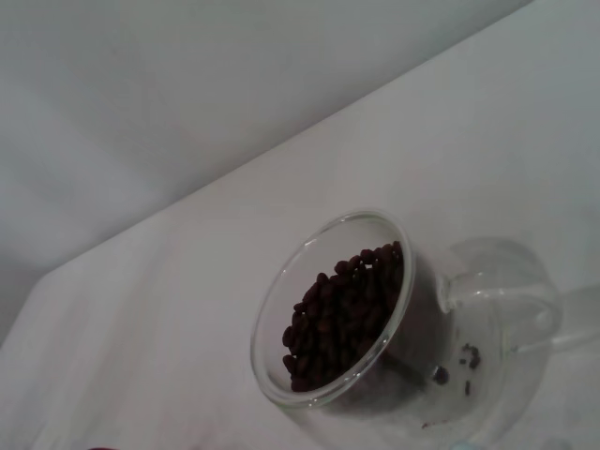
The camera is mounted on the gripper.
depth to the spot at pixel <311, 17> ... 16.8 inches.
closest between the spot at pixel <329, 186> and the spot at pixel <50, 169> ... The spot at pixel <329, 186>.
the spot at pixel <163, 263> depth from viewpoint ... 21.7 inches.
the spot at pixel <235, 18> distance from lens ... 17.2 inches.
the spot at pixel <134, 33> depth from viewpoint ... 18.2 inches.
